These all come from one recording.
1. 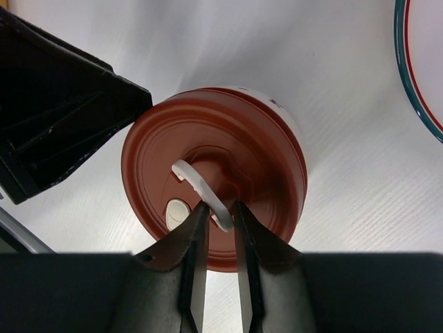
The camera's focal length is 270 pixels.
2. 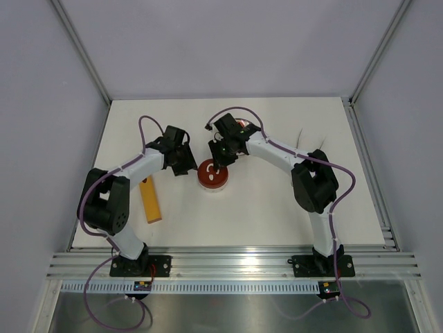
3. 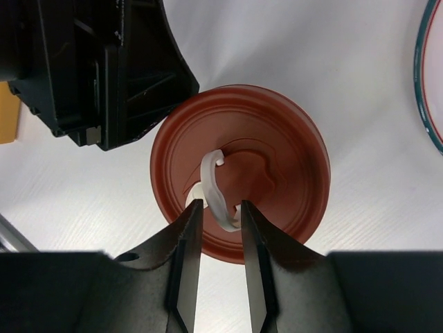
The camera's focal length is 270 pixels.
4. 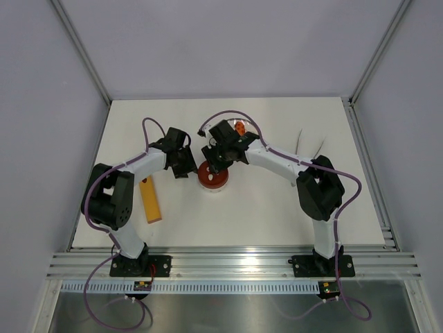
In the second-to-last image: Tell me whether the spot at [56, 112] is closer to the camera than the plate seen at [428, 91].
yes
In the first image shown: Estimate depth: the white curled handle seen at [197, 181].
135 mm
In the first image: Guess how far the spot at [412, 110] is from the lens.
168 mm
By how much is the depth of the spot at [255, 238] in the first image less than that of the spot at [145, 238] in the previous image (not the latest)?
184 mm
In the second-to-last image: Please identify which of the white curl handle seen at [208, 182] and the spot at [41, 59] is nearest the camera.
the spot at [41, 59]
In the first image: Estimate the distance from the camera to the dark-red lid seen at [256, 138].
131 mm
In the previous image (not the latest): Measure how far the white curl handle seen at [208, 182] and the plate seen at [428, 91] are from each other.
153 mm
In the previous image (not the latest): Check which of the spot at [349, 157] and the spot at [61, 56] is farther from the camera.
the spot at [349, 157]
